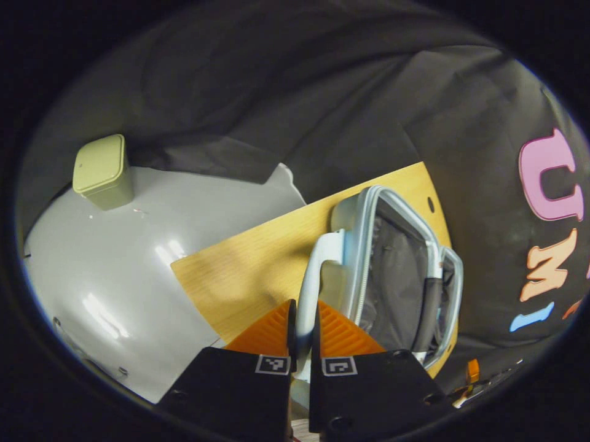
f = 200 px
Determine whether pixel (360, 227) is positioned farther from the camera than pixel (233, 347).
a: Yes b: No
a
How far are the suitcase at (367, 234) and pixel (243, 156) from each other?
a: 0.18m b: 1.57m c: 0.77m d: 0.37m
c
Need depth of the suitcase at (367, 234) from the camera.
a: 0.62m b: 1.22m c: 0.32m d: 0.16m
d
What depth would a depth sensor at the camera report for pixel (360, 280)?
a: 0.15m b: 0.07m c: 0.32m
a
